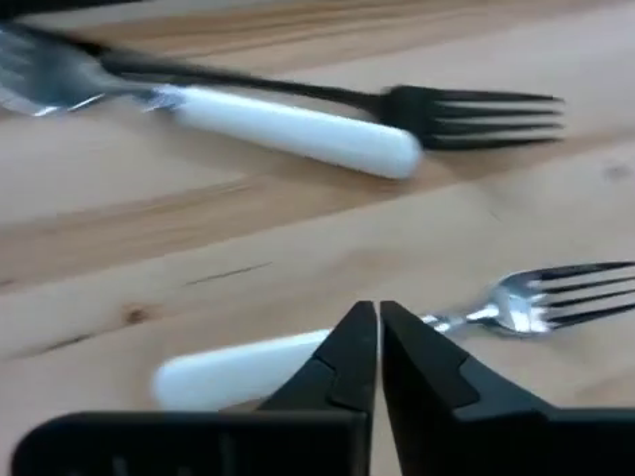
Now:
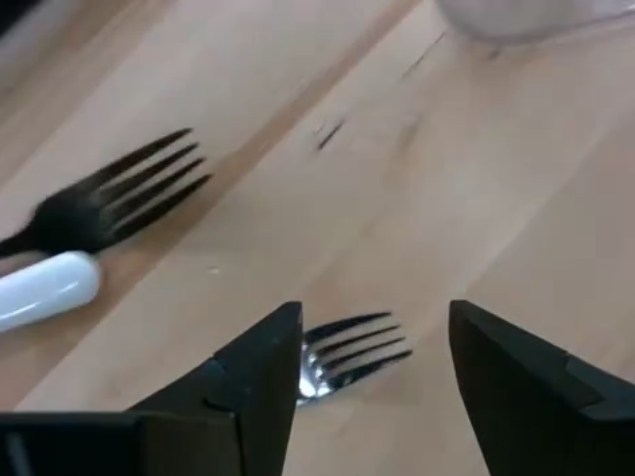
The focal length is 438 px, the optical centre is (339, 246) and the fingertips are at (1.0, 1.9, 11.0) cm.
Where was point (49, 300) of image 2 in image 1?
[372, 156]
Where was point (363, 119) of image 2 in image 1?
out of view
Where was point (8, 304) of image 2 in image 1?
[339, 140]
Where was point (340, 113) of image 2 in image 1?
[634, 162]
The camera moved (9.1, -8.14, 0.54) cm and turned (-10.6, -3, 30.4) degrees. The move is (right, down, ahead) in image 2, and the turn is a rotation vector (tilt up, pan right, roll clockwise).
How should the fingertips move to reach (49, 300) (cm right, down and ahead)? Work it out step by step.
Match in image 1: (372, 156)
Lens distortion: small
Without the rotation = (372, 156) rotated by (10.6, 3, -30.4) degrees = (322, 60)
Parallax in x = 322 - 49 = 273 px
Pixels from centre = 322 - 339 = -17 px
Depth = (focal length * move right - pixels from centre * move ahead) / parallax = (438 * 9.1 - (-17) * 0.54) / 273 = (3985.8 - (-9.18)) / 273 = 3994.98 / 273 = 14.6 cm
Right of the camera: about -9.8 cm
Down from the camera: about 1.8 cm
From the fingertips = (right, down, depth) - fingertips = (-9.8, 1.8, 14.6) - (1.0, 1.9, 11.0) = (-10.8, -0.1, 3.6) cm
Between the fingers? no
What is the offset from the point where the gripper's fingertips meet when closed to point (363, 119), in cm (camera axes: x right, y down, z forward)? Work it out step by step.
Match in image 1: out of view, so can't triangulate
Estimated depth: about 15.9 cm
Right of the camera = (x - centre x) * depth / focal length = (363 - 339) * 15.9 / 438 = 0.9 cm
Down from the camera = (y - centre y) * depth / focal length = (119 - 246) * 15.9 / 438 = -4.6 cm
From the fingertips = (right, down, depth) - fingertips = (0.9, -4.6, 15.9) - (1.0, 1.9, 11.0) = (-0.1, -6.5, 4.9) cm
Between the fingers? no
